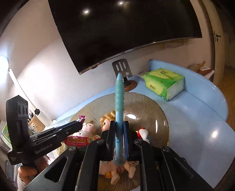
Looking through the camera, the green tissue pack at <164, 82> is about 10 inches away.
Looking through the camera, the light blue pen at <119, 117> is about 5 inches away.
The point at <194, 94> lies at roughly 8 inches from the camera.
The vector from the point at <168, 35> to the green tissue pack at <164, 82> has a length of 11 inches.
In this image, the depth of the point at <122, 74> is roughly 14 inches.
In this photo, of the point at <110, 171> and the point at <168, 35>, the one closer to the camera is the point at <110, 171>.
